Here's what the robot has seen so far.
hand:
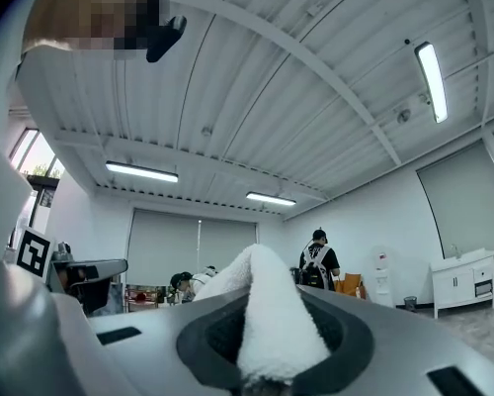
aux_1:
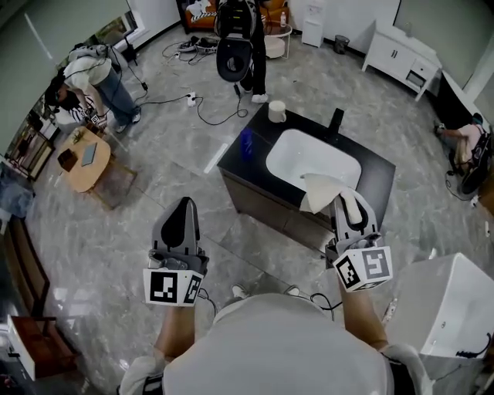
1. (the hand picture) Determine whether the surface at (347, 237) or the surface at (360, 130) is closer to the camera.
the surface at (360, 130)
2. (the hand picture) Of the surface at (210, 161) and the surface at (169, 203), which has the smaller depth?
the surface at (210, 161)
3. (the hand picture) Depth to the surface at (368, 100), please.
around 1.33 m
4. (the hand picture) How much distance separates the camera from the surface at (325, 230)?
around 3.64 m
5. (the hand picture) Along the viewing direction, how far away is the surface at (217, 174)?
around 3.06 m
